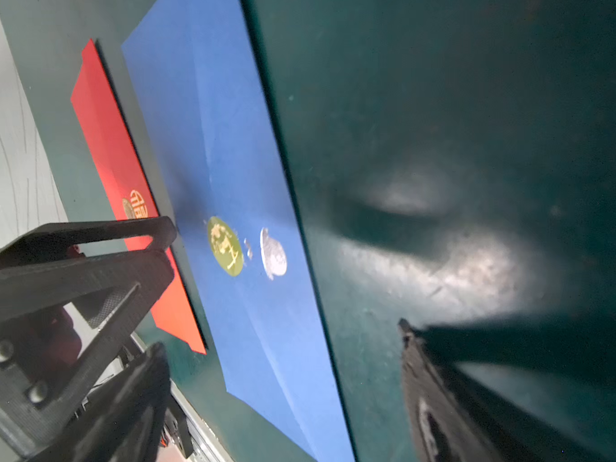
The gap between the jaw tips and the blue envelope near 189,56 is about 119 mm.
The gap between the jaw tips and the green seal near 225,245 is about 73 mm.
The gap between the jaw tips and the red envelope near 98,114 is about 229 mm.
